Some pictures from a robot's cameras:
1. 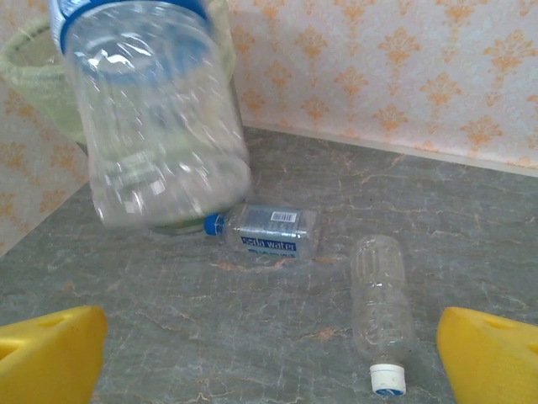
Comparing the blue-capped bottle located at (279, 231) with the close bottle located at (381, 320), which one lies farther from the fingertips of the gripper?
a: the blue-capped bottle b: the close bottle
a: the blue-capped bottle
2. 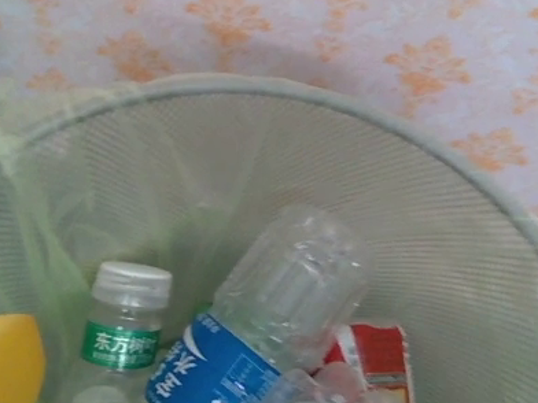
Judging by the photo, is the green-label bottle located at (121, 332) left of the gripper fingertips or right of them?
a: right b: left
b: left
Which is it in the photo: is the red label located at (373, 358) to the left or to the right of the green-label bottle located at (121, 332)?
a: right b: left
a: right
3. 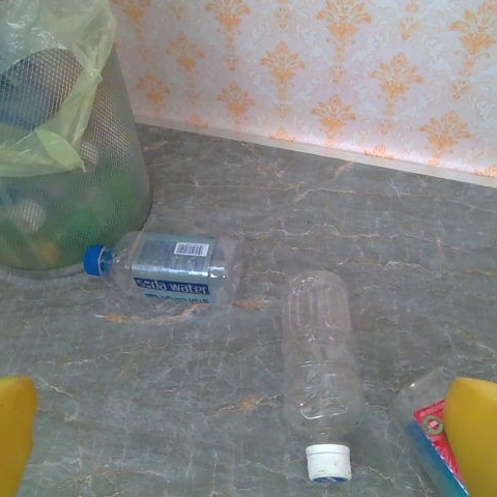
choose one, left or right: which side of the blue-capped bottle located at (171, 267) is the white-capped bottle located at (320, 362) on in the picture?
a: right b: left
a: right
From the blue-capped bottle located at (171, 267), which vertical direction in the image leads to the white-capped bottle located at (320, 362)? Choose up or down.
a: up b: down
b: down
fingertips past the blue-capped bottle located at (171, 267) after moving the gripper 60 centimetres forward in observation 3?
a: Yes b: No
a: Yes
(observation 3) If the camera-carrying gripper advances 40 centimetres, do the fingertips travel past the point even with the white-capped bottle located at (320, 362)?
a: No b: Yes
b: Yes
